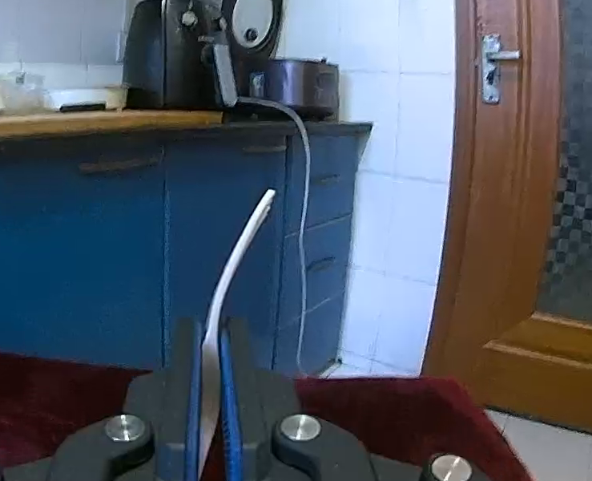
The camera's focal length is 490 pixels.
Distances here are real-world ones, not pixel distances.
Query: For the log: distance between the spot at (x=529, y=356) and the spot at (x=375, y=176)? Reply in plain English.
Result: Roughly 2.3 feet.
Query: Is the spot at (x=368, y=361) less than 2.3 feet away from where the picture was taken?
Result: no
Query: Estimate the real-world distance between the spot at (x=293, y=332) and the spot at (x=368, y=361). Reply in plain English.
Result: Somewhere around 1.3 feet.
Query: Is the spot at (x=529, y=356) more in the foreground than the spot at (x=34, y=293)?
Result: no
